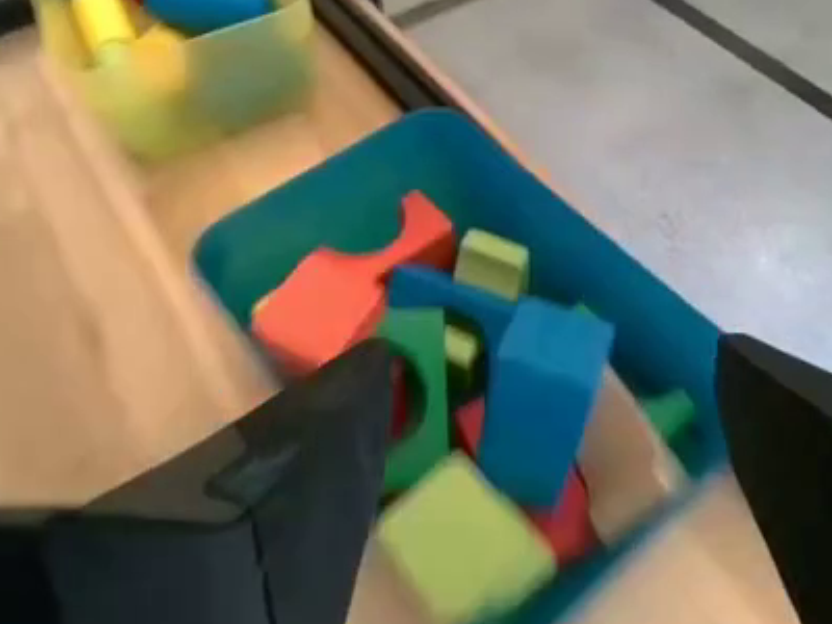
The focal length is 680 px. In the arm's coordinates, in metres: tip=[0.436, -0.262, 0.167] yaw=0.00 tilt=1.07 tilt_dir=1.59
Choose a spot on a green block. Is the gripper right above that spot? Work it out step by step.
Green block: pixel (469, 552)
Where the gripper would land: (537, 548)
Error right in the image ~ -0.017 m
Error up in the image ~ 0.000 m
Image right, in the arm's axes = (cos(yaw), sin(yaw)) = (cos(0.00), sin(0.00)) = (1.000, 0.000)
Image up, in the arm's axes = (-sin(yaw), cos(yaw)) = (0.000, 1.000)
Move = error right * image right + error up * image up = -0.017 * (1.000, 0.000) + 0.000 * (0.000, 1.000) = (-0.017, 0.000) m
Goal = tip + move = (0.436, -0.262) + (-0.017, 0.000) = (0.419, -0.262) m
Distance to move = sqrt((-0.017)**2 + 0.000**2) = 0.017 m
Lined up (within 0.02 m)? 0.017 < 0.02, so yes
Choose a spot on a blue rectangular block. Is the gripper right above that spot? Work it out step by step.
Blue rectangular block: pixel (548, 367)
Where the gripper would land: (537, 548)
Error right in the image ~ 0.005 m
Error up in the image ~ 0.043 m
Image right, in the arm's axes = (cos(yaw), sin(yaw)) = (cos(0.00), sin(0.00)) = (1.000, 0.000)
Image up, in the arm's axes = (-sin(yaw), cos(yaw)) = (0.000, 1.000)
Move = error right * image right + error up * image up = 0.005 * (1.000, 0.000) + 0.043 * (0.000, 1.000) = (0.005, 0.043) m
Goal = tip + move = (0.436, -0.262) + (0.005, 0.043) = (0.441, -0.219) m
Distance to move = sqrt(0.005**2 + 0.043**2) = 0.043 m
Lined up (within 0.02 m)? 0.043 >= 0.02, so no
